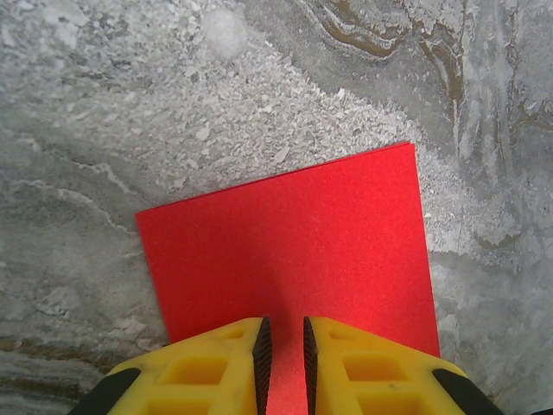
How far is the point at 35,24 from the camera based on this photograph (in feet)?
0.219

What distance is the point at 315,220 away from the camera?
0.102m

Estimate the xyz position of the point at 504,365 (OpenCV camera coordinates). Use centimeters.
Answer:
(10.8, 7.6, 16.2)

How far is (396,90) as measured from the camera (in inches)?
4.66

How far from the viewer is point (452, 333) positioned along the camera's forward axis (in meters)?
0.140

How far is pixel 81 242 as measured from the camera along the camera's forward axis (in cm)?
7.2

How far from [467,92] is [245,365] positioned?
137 mm

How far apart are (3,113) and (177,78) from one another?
0.035 metres

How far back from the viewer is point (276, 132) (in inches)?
3.74

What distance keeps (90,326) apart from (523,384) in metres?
0.203

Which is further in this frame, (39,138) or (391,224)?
(391,224)

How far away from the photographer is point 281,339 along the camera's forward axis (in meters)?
0.098

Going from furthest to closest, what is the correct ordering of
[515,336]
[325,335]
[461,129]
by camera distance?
[515,336] → [461,129] → [325,335]

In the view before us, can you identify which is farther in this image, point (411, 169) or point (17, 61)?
point (411, 169)

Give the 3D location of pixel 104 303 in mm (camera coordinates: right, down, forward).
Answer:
(-39, 21, 75)

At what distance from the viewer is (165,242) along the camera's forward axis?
0.260 feet

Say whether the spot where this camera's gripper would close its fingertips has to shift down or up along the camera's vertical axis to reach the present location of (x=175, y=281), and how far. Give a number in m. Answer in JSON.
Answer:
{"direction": "up", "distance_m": 0.018}

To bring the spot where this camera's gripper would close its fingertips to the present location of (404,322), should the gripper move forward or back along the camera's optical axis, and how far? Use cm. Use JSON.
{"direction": "forward", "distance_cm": 3.1}

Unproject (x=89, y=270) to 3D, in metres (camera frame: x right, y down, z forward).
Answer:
(-0.041, 0.013, 0.073)

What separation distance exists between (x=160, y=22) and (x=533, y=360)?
22.5 cm

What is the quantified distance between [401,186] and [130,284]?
0.091 metres

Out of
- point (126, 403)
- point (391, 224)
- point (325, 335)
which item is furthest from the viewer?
point (391, 224)

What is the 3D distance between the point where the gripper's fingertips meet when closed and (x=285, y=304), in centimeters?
0.9

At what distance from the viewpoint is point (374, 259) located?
0.114 meters

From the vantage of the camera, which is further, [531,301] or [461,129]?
[531,301]

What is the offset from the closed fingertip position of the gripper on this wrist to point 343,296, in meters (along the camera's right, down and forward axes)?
(0.019, -0.007, 0.016)
